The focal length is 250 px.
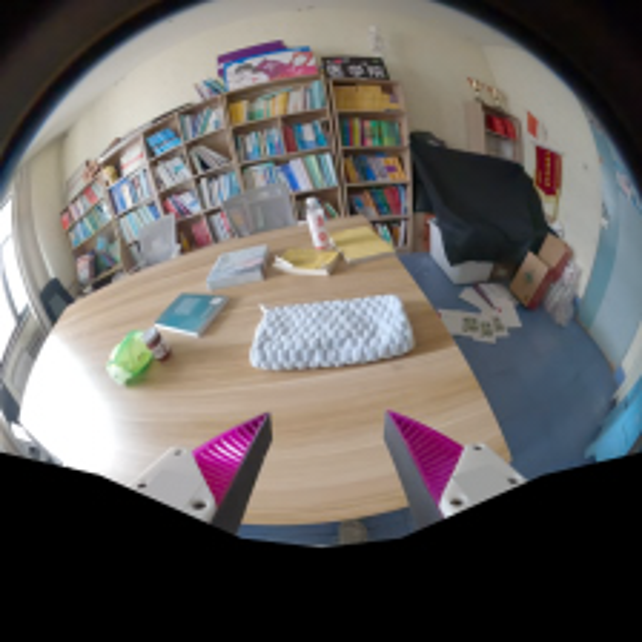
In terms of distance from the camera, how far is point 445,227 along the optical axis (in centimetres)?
165.2

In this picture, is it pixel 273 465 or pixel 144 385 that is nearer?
pixel 273 465

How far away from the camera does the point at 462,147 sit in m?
1.729

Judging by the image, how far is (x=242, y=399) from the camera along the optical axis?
0.489m

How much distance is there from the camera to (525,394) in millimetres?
1021

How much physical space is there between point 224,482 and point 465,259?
6.672 feet

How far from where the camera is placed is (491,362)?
1244mm

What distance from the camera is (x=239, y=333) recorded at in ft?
2.126

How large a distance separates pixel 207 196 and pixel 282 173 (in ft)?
2.218

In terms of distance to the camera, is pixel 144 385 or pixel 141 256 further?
pixel 141 256

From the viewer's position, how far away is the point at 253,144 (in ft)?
5.260

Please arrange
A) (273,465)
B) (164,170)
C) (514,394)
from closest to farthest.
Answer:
1. (273,465)
2. (514,394)
3. (164,170)

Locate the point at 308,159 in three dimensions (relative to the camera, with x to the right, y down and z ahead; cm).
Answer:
(-10.7, -129.8, 171.7)

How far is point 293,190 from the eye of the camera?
6.274 feet

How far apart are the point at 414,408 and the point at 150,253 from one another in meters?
2.462

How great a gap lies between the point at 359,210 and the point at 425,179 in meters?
0.681

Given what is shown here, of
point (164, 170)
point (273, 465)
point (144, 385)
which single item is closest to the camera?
point (273, 465)

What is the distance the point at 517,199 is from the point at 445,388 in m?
2.248

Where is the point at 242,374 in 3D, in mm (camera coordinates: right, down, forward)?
(-180, 122, 543)

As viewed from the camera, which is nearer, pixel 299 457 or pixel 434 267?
pixel 299 457

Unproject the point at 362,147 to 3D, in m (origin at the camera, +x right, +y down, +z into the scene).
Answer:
(0.333, -1.398, 1.657)

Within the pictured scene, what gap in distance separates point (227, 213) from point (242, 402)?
1.381 metres

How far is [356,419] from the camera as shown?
1.393ft
